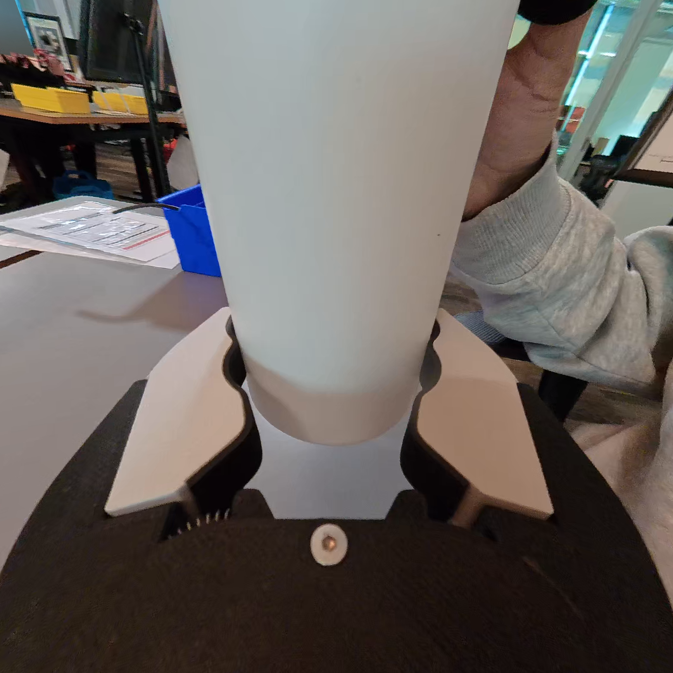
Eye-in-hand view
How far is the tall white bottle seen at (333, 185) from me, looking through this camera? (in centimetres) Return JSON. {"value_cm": 6.1}
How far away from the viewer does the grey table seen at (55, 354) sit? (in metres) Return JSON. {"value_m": 0.301}
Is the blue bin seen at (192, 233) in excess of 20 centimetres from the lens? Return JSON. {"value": true}
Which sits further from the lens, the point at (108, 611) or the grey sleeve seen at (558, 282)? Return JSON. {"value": "grey sleeve seen at (558, 282)"}
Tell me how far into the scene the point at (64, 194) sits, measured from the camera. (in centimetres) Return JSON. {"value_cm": 207.1}
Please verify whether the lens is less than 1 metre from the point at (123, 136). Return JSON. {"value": false}
